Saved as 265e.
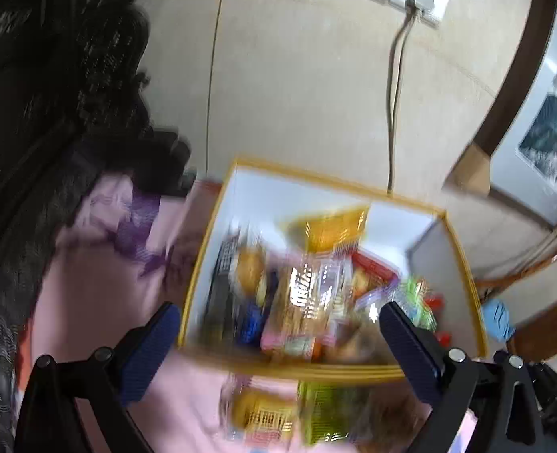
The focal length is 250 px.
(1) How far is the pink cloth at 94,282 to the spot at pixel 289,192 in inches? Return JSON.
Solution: {"estimate_in": 11.8}
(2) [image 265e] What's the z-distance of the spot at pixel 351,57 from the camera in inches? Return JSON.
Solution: {"estimate_in": 10.9}
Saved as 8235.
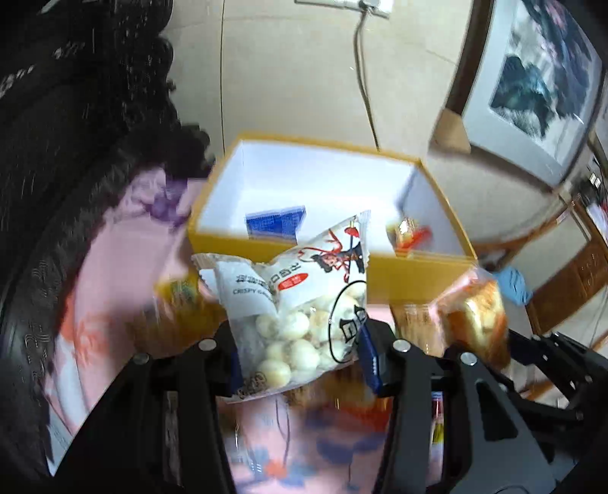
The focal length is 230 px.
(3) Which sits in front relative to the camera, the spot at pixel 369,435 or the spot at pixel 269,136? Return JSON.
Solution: {"estimate": "spot at pixel 369,435"}
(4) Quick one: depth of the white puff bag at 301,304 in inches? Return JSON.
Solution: {"estimate_in": 3.5}
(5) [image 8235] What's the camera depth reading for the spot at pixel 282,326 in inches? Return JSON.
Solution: {"estimate_in": 3.3}
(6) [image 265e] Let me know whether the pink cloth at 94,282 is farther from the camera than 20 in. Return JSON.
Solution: {"estimate": false}
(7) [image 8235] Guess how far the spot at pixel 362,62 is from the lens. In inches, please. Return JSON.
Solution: {"estimate_in": 13.3}
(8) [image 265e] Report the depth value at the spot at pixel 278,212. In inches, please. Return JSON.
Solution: {"estimate_in": 14.0}
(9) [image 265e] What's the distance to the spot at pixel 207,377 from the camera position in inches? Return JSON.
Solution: {"estimate_in": 9.1}
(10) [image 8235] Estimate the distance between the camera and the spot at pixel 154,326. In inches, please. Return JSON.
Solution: {"estimate_in": 8.6}
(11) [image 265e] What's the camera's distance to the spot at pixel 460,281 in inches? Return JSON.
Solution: {"estimate_in": 10.2}
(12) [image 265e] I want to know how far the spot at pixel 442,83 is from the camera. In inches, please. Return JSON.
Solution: {"estimate_in": 10.9}
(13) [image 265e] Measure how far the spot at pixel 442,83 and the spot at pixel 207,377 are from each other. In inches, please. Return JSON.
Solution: {"estimate_in": 20.7}
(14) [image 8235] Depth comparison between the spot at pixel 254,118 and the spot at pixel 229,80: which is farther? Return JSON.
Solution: {"estimate": "spot at pixel 254,118"}
